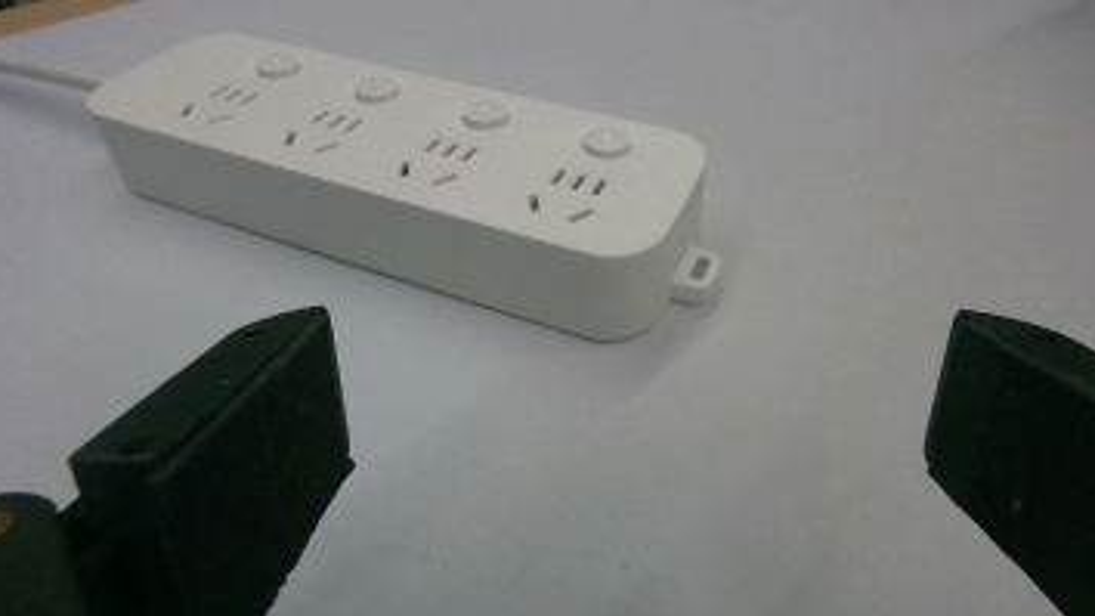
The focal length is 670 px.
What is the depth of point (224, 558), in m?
0.07
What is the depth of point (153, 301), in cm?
20.5
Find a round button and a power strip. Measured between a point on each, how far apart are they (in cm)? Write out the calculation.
Round button: pixel (607, 143), depth ≈ 20.5 cm
Power strip: pixel (511, 199), depth ≈ 18.9 cm
Difference across the image ≈ 3.5 cm
Depth difference = 20.5 − 18.9 = 1.6 cm
Total distance = √(difference across the image² + depth difference²) = √(3.5² + 1.6²) = 3.8 cm
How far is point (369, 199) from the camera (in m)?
0.19
